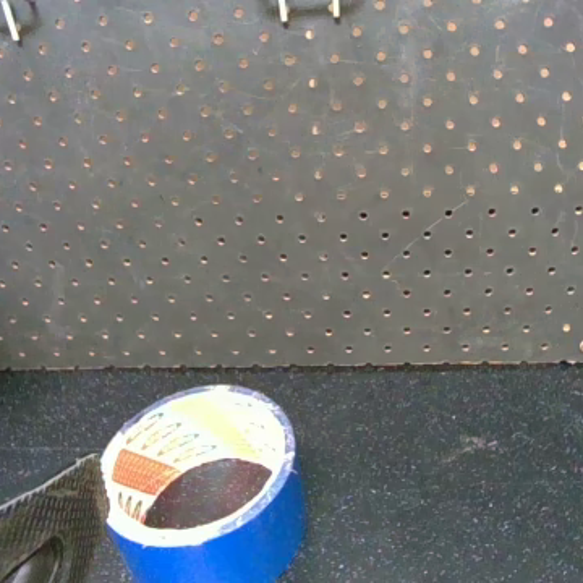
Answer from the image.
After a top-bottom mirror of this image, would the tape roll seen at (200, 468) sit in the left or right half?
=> left
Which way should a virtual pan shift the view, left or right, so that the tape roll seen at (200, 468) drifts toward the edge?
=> right
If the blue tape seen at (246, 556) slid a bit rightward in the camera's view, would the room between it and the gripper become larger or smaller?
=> smaller
